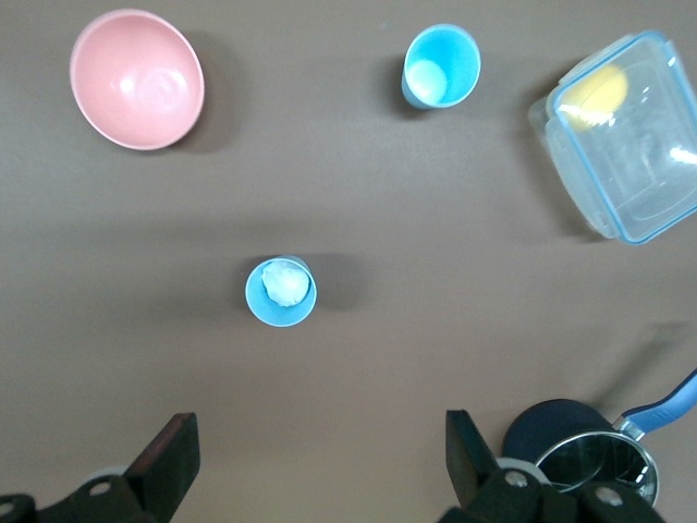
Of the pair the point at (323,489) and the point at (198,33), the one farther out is the point at (323,489).
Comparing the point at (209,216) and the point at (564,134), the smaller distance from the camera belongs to the point at (564,134).
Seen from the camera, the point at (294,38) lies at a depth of 48.2 cm.
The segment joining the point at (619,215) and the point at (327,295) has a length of 35.6 cm.
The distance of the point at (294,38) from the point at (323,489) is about 60.0 cm.
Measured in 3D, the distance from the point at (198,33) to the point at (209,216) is 20.8 cm.
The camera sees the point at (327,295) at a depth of 54.6 cm.
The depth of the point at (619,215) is 47.4 cm.
